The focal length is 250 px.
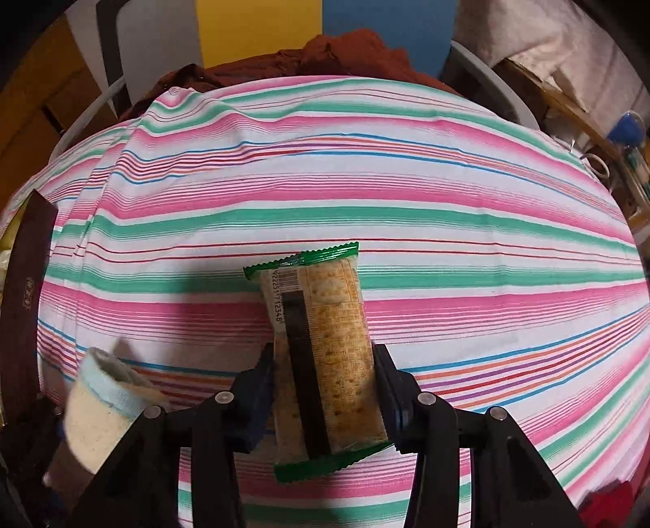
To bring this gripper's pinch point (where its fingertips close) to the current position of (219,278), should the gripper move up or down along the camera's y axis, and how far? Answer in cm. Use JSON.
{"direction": "up", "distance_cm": 4.0}

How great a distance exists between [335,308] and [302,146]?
0.132 metres

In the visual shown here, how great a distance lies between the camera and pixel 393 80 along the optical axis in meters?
0.199

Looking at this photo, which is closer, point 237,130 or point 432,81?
point 237,130

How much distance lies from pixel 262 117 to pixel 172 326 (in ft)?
0.626

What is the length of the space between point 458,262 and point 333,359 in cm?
10.1

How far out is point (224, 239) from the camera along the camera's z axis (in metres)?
0.146

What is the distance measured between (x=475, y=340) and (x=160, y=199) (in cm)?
24.3

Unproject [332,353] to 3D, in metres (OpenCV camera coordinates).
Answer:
(0.003, 0.029, 0.104)

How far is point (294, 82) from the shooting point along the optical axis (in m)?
0.207

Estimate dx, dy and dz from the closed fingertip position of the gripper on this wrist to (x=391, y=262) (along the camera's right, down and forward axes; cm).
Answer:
(3.8, -4.9, 1.2)

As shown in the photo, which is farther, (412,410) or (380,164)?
(380,164)

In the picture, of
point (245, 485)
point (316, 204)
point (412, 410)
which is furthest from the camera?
point (316, 204)

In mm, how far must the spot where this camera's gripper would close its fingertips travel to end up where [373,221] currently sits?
84

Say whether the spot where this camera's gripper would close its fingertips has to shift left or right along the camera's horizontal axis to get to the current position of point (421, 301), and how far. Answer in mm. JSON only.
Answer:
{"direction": "right", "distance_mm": 54}

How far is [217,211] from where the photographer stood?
153mm

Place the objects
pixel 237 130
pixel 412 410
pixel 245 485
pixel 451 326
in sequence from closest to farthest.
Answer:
pixel 412 410, pixel 245 485, pixel 451 326, pixel 237 130

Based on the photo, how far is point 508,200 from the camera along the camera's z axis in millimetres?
159

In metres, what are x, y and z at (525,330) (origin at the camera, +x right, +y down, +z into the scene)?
(0.134, 0.030, 0.125)

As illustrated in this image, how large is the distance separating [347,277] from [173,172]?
0.173m

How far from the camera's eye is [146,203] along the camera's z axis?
159mm

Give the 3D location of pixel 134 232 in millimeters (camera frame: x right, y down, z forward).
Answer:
(-147, -40, 150)

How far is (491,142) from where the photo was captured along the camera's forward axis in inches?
7.12

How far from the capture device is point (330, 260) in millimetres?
125

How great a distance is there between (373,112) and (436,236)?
135 mm

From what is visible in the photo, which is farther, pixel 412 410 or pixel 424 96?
pixel 424 96

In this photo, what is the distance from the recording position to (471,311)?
131 millimetres
